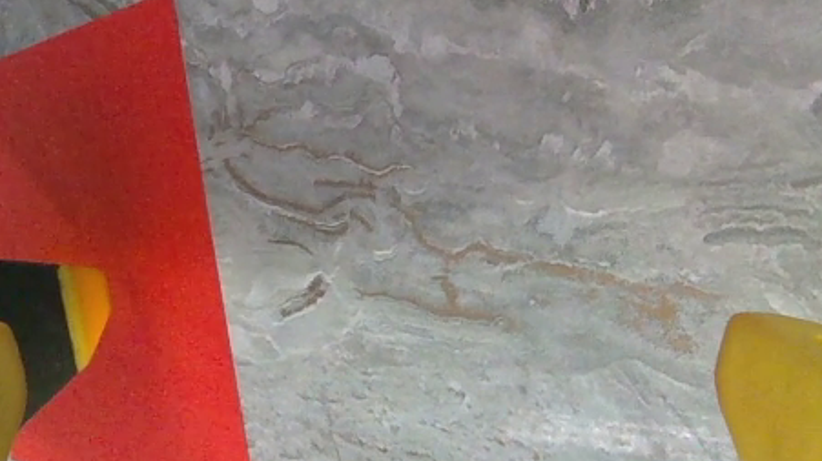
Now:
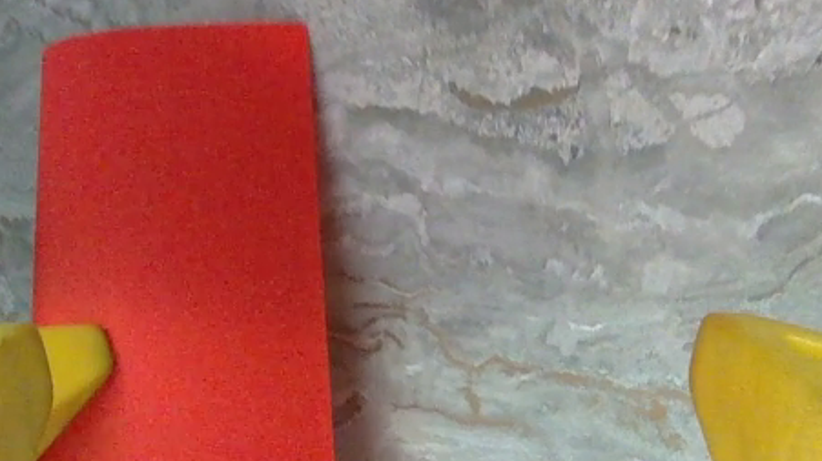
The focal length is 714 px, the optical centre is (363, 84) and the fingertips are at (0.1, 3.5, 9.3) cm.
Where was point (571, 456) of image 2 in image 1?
[560, 354]
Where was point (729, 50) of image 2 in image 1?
out of view
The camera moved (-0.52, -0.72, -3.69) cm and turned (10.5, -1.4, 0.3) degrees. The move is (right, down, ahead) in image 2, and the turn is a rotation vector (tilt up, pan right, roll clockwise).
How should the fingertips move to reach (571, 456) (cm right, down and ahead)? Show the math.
Same point in image 1: (560, 354)
Lens distortion: small
Without the rotation = (560, 354) rotated by (-10.5, 1.4, -0.3) degrees = (600, 518)
Shift in y = 518 - 456 = 62 px
Pixels from centre = 518 - 84 = 434 px
Depth = (focal length × move down - pixels from centre × move ahead) / shift = (714 × (-0.72) - 434 × (-3.69)) / 62 = (-514.08 - (-1601.46)) / 62 = 1087.38 / 62 = 17.5 cm
Right of the camera = (x - centre x) × depth / focal length = (571 - 363) × 17.5 / 714 = 5.1 cm
Down from the camera = (y - centre y) × depth / focal length = (456 - 84) × 17.5 / 714 = 9.1 cm
Offset = (right, down, depth) - fingertips = (5.1, 9.1, 17.5) - (0.1, 3.5, 9.3) = (5.0, 5.6, 8.2) cm
Is that point where the fingertips would close? no
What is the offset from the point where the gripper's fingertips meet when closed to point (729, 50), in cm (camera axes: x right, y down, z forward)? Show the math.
Same point in image 1: out of view, so can't triangulate
Depth ≈ 16.1 cm
Right of the camera = (x - centre x) × depth / focal length = (729 - 363) × 16.1 / 714 = 8.3 cm
Down from the camera = (y - centre y) × depth / focal length = (50 - 84) × 16.1 / 714 = -0.8 cm
Offset = (right, down, depth) - fingertips = (8.3, -0.8, 16.1) - (0.1, 3.5, 9.3) = (8.2, -4.3, 6.8) cm
Is that point where the fingertips would close? no
